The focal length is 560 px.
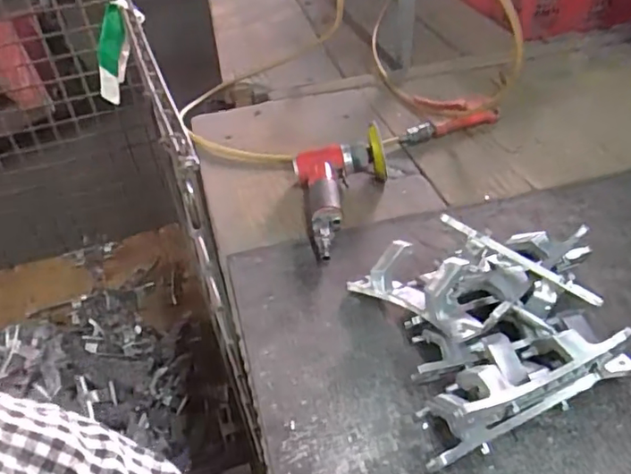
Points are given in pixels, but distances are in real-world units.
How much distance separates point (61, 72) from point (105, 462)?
1178 mm

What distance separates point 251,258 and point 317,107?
1.200 ft

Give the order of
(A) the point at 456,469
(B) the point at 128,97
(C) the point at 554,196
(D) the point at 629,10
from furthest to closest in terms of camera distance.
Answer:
(B) the point at 128,97 → (D) the point at 629,10 → (C) the point at 554,196 → (A) the point at 456,469

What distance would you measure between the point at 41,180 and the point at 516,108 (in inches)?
44.77

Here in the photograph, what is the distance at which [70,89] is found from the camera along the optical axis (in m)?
1.281

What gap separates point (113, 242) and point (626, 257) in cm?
124.6

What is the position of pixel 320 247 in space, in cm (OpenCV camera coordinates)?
(0.5, 1.1, 58.6)

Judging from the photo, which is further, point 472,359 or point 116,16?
point 116,16

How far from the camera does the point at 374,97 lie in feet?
2.899

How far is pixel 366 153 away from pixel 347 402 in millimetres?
328

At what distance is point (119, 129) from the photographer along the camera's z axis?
135.9cm

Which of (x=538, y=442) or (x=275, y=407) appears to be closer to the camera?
(x=538, y=442)

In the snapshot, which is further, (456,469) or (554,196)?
(554,196)

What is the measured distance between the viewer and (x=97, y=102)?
130.1 centimetres

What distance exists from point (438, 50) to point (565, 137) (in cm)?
29.7

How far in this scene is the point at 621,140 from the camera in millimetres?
711

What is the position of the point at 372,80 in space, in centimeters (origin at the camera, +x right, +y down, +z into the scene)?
(9.2, -25.5, 90.7)

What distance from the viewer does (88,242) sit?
146.4 cm

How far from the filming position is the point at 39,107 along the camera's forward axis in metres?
1.292

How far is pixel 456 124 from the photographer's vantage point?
0.780m

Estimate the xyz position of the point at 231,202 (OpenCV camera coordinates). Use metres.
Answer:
(-0.105, -0.043, 0.690)

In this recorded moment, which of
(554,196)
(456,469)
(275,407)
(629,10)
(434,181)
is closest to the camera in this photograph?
(456,469)

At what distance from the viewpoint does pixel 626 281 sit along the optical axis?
0.540 meters
